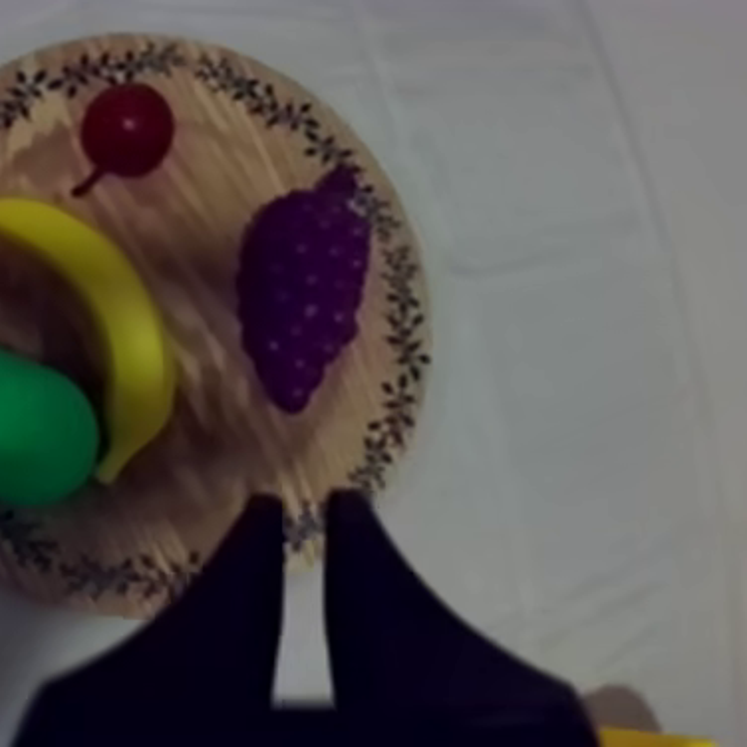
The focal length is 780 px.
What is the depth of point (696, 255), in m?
0.52
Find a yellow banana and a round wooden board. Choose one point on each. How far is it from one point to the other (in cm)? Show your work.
Yellow banana: pixel (28, 221), depth ≈ 33.6 cm
Round wooden board: pixel (102, 553), depth ≈ 35.6 cm
Difference across the image ≈ 16.1 cm
Depth difference = 35.6 − 33.6 = 2.0 cm
Total distance = √(difference across the image² + depth difference²) = √(16.1² + 2.0²) = 16.2 cm
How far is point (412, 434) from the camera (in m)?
0.43
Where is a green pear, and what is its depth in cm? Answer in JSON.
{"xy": [28, 432], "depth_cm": 30.7}
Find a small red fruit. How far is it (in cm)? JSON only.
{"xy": [130, 118], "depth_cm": 34.7}
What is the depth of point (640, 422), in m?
0.51
